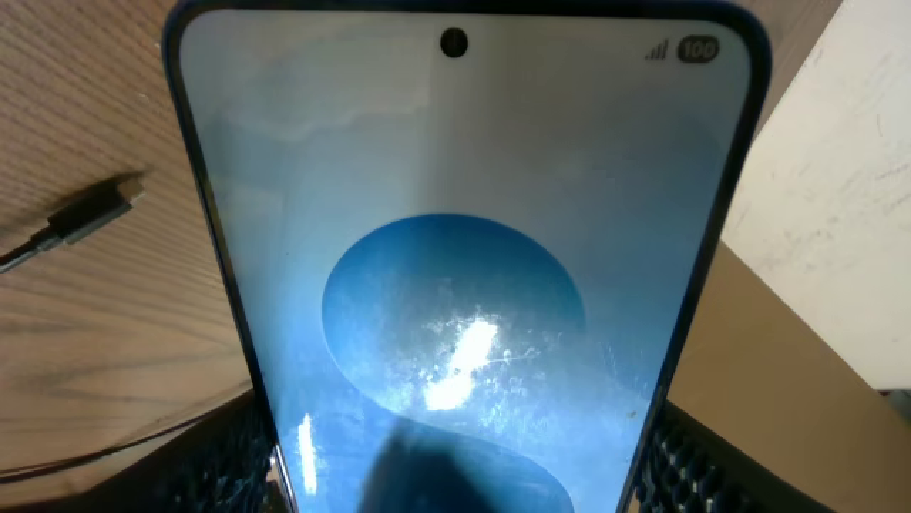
Input: What's the distance to the phone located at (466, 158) from the camera position?
Output: 6.8 centimeters
Input: Find the gripper displacement, left-right and up-down in the camera view, that aligns it with the phone.
Output: right: 0.2 centimeters, up: 5.5 centimeters
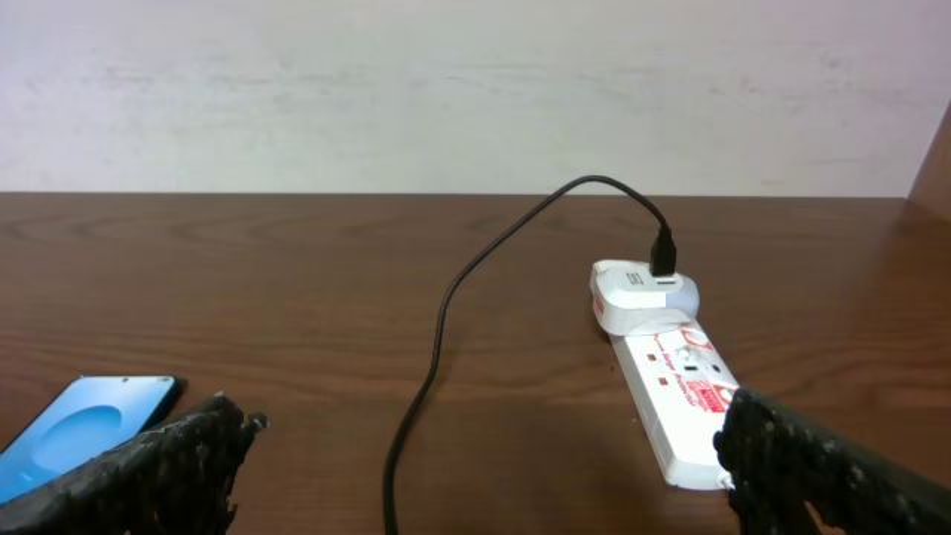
Input: What's the distance to the phone from the camera position?
Output: 31.2 centimeters
